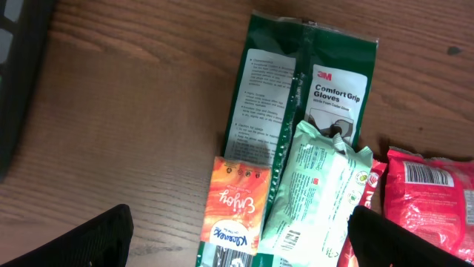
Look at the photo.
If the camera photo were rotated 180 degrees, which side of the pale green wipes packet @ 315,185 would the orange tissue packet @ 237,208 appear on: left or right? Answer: right
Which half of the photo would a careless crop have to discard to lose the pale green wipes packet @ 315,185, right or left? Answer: right
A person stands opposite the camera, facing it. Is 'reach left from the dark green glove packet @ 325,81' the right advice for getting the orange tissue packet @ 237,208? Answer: no
